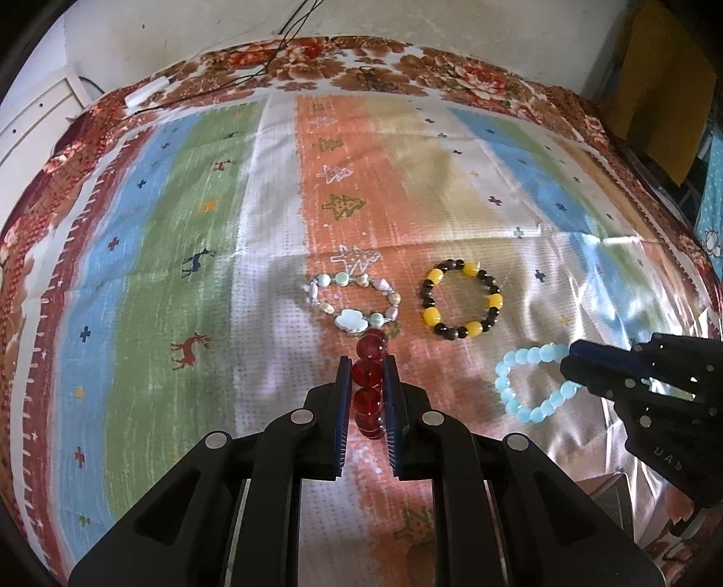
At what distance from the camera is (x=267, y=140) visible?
0.33 metres

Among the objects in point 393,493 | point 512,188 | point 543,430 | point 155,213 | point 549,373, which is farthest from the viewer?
point 512,188

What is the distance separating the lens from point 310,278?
0.22 meters

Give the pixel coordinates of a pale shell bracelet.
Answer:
(355, 303)

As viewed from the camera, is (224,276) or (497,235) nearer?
(224,276)

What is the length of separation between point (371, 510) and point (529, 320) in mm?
207

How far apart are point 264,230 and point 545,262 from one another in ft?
0.99

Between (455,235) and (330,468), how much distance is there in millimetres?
254

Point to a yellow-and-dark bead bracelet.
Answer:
(461, 305)

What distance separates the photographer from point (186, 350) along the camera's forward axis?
0.571 feet

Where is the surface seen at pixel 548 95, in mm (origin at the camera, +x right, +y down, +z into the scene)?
(678, -755, 652)

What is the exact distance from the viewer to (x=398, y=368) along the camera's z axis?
0.19 metres

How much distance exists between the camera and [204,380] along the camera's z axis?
0.542ft

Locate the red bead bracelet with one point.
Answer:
[368,384]

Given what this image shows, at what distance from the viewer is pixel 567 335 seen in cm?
22.1

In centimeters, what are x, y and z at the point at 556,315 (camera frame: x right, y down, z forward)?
(19.1, 1.7, 23.2)

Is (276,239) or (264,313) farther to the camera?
(276,239)

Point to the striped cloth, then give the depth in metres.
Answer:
(180, 226), 0.234 metres

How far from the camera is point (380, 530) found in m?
0.13

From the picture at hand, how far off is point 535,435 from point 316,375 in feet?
0.58

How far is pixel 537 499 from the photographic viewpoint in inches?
1.58
